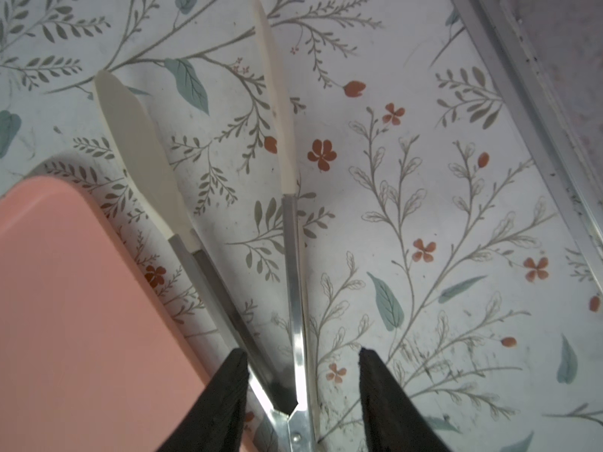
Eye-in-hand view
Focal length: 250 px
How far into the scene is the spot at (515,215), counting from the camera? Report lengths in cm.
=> 14.2cm
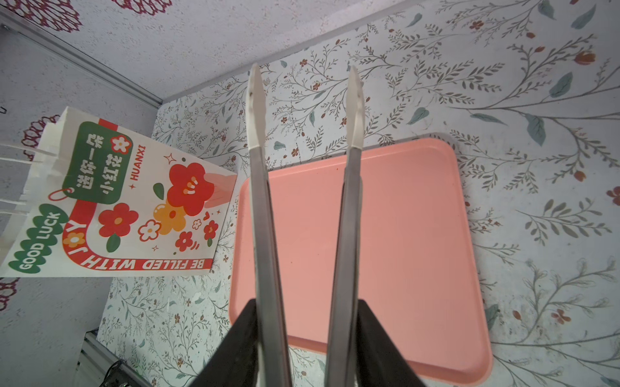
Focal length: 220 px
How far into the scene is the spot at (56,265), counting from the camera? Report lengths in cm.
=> 27.0cm
